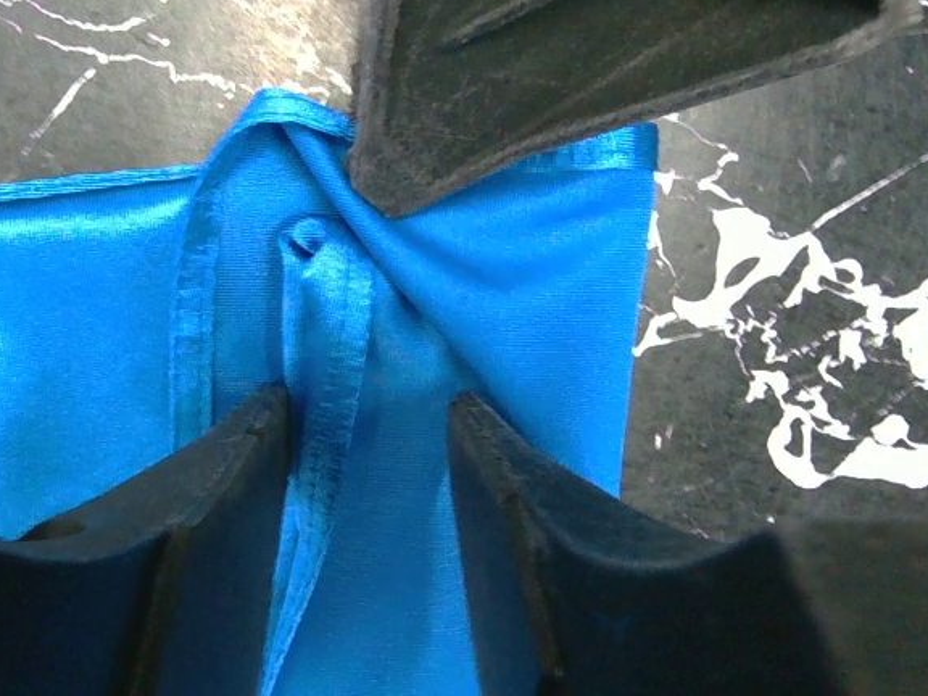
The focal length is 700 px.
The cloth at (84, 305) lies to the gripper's left.
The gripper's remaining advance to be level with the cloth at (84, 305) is 0.7 centimeters.
